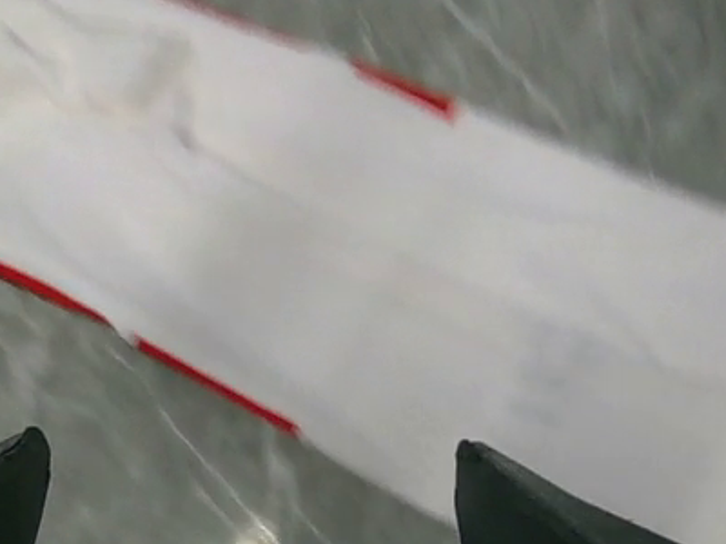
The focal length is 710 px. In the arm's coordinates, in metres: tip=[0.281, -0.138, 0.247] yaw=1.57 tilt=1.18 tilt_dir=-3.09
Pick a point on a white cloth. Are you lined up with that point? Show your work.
White cloth: at (411, 280)
Where the gripper would land if lowered straight down: (324, 534)
Error right in the image ≈ 0.050 m
Error up in the image ≈ 0.141 m
Image right, in the arm's axes = (cos(yaw), sin(yaw)) = (cos(1.57), sin(1.57)) = (0.001, 1.000)
Image up, in the arm's axes = (-sin(yaw), cos(yaw)) = (-1.000, 0.001)
Move = error right · image right + error up · image up = 0.050 · (0.001, 1.000) + 0.141 · (-1.000, 0.001) = (-0.141, 0.050) m
Target = tip + move = (0.281, -0.138) + (-0.141, 0.050) = (0.140, -0.088) m
Length of the move = √((-0.141)² + 0.050²) = 0.150 m
Lined up (within 0.02 m)? 0.150 ≥ 0.02, so no
